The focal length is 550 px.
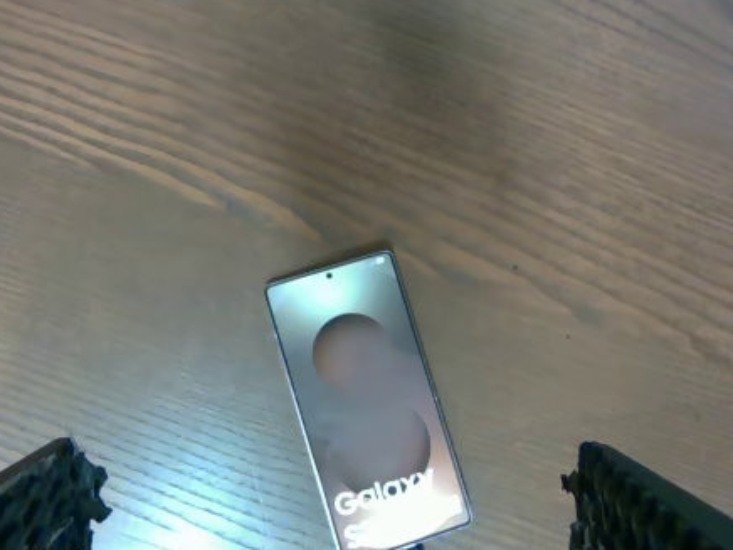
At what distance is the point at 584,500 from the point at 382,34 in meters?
0.318

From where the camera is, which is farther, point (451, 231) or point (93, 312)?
point (451, 231)

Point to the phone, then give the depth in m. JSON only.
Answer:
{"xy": [369, 417], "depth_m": 0.309}

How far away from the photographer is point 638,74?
0.368m

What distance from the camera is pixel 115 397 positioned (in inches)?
11.79

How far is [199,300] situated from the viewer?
312 mm

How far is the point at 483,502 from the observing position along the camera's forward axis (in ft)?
1.052

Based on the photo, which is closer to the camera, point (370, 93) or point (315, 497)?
point (315, 497)

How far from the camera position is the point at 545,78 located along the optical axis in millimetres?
358

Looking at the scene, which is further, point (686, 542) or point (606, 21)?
point (606, 21)

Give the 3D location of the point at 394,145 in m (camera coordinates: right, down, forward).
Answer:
(0.017, -0.080, 0.339)

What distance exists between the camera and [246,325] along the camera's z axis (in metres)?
0.314

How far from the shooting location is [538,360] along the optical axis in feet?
1.099

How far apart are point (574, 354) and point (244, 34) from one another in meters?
0.282

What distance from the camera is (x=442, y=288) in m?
0.332

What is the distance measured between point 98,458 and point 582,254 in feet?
1.018

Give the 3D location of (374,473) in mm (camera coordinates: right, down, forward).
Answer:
(4, 112, 306)

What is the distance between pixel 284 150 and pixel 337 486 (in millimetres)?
198
